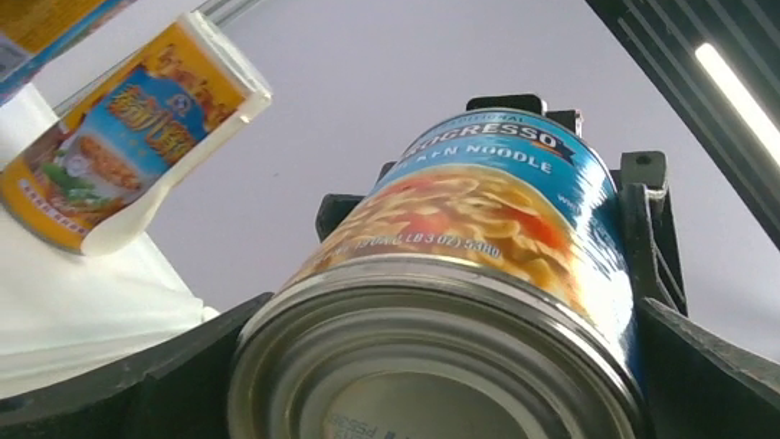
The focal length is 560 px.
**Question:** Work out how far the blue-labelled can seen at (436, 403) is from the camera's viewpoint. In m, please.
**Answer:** Measured from the camera, the blue-labelled can seen at (436, 403) is 0.098 metres away.

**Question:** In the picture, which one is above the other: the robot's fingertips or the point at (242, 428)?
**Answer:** The robot's fingertips appear above the point at (242, 428) in the picture.

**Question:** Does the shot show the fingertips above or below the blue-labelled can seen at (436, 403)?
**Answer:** In the shot, the fingertips are above the blue-labelled can seen at (436, 403).

